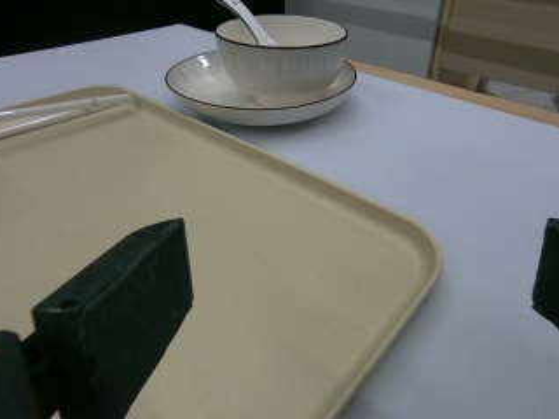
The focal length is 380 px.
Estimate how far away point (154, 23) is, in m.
1.043
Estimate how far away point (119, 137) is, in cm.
30.6
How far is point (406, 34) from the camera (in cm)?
147.5
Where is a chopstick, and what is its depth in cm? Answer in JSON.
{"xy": [72, 109], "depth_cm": 33.1}
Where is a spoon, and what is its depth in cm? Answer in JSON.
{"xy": [259, 30], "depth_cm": 35.1}
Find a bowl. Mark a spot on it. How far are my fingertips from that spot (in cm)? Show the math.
Where the fingertips would meet: pixel (359, 231), depth ≈ 11.2 cm
Bowl: pixel (287, 72), depth ≈ 30.0 cm
Forward = object depth - fingertip depth = 30.0 - 11.2 = 18.8 cm
Right of the fingertips ≈ -4.2 cm
Down from the fingertips ≈ -11.5 cm
Total distance = sqrt(forward^2 + right^2 + down^2) = sqrt(18.8^2 + (-4.2)^2 + (-11.5)^2) = 22.4 cm
